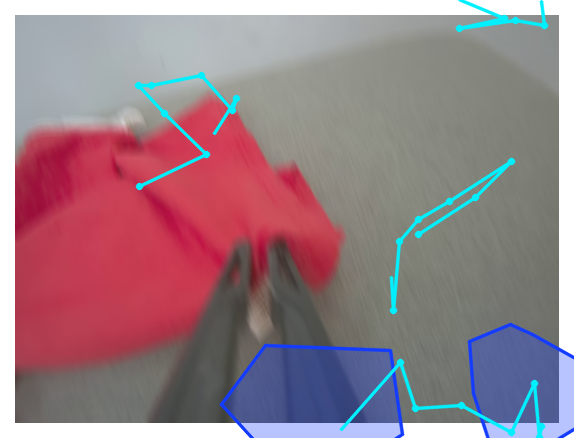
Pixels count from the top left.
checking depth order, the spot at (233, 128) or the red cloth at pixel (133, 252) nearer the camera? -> The red cloth at pixel (133, 252) is the nearer one.
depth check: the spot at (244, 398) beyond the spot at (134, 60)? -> No.
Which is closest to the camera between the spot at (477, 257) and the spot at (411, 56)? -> The spot at (477, 257), I think.
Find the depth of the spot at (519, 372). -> It's about 14.3cm away.
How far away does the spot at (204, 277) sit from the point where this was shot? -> Depth: 17.9cm.
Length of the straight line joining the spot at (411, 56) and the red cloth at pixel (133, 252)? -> Straight line: 40.1cm.
